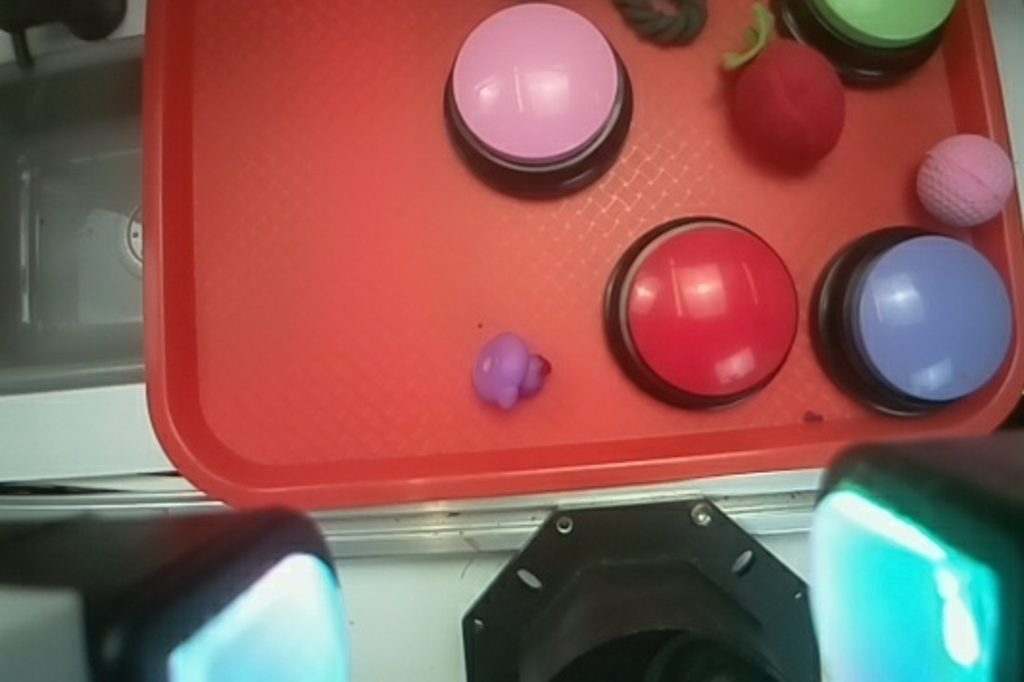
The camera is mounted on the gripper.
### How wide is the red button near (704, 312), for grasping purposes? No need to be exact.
8 centimeters

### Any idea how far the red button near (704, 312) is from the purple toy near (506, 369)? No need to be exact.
9 centimeters

